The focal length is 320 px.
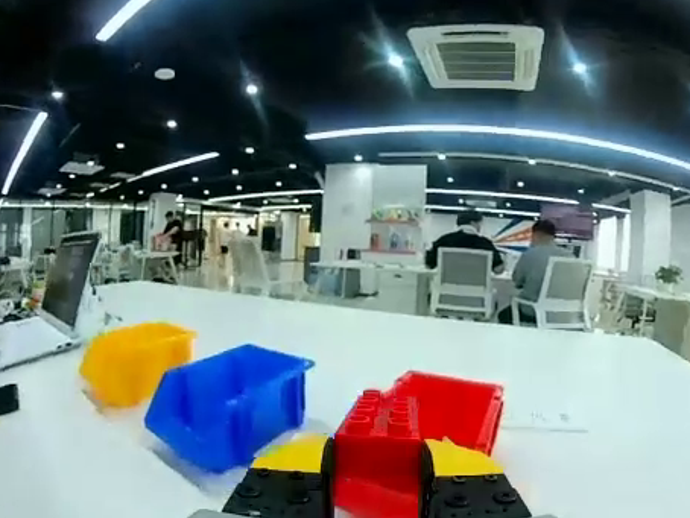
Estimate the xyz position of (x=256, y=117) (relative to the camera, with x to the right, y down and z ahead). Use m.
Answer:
(-1.164, -1.827, 3.742)

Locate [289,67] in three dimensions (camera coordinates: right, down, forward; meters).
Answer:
(-0.574, -1.866, 2.690)

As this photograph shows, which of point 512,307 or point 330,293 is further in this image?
point 330,293

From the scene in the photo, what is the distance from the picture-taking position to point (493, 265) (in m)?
2.424

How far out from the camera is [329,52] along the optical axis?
243.9 centimetres

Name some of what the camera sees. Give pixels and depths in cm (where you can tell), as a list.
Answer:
- gripped red plastic brick [379, 445]: 10.4 cm
- blue bin [227, 401]
- white table [613, 438]: 24.7 cm
- yellow bin [136, 360]: 35.2 cm
- red bin [453, 407]: 29.9 cm

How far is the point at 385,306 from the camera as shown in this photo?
3.324 meters

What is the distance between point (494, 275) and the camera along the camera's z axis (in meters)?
2.516

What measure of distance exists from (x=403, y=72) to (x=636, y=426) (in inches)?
124.51

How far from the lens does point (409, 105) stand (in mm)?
3327

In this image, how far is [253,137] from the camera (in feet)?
14.105

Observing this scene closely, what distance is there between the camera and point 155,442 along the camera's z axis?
269mm

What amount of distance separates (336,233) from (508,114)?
3064 millimetres

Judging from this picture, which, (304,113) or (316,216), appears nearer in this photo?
(304,113)

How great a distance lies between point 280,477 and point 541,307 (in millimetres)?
2334

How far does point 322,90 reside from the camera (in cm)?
312.6

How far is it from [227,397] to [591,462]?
1.456 ft

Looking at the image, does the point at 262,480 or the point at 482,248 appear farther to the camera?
the point at 482,248
